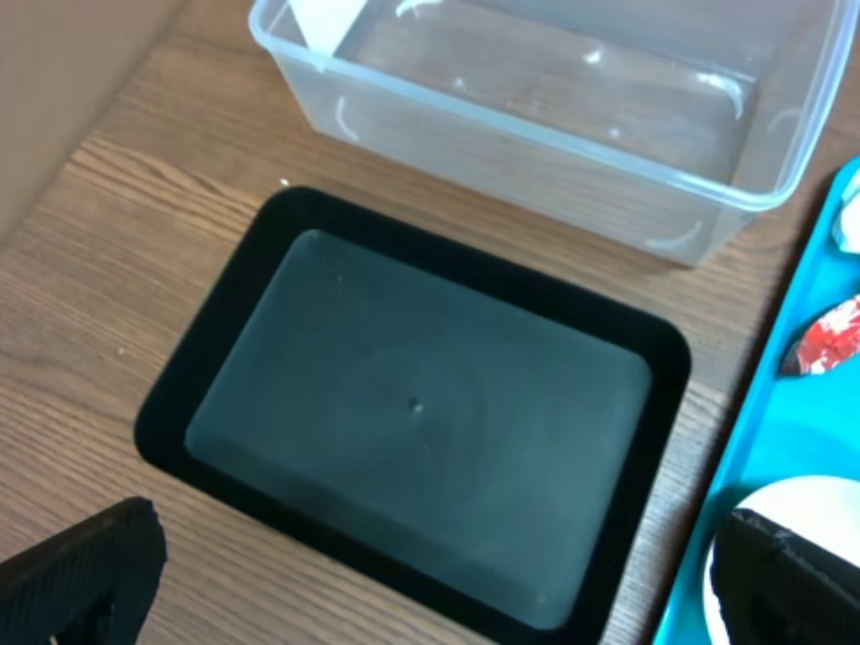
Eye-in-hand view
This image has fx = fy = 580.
Along the approach vector, what's the offset from the TCP to the red packet @ 853,325? A rough figure will do.
23 cm.
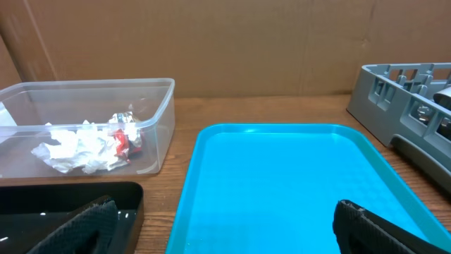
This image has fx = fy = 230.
Along the approach vector, what's the offset from the TCP to the black tray @ 35,204? A rough figure will do.
15 cm.
